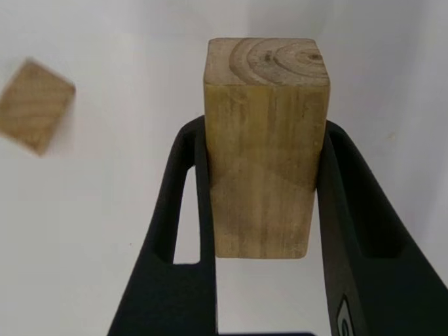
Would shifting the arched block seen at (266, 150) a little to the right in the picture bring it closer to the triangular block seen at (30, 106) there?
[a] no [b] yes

a

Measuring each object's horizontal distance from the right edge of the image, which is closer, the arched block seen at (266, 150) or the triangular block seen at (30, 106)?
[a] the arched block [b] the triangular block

a

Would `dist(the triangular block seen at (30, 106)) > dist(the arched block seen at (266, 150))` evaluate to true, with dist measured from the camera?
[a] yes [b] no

a

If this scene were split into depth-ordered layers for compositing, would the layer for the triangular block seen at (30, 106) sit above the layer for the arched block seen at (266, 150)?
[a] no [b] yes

a

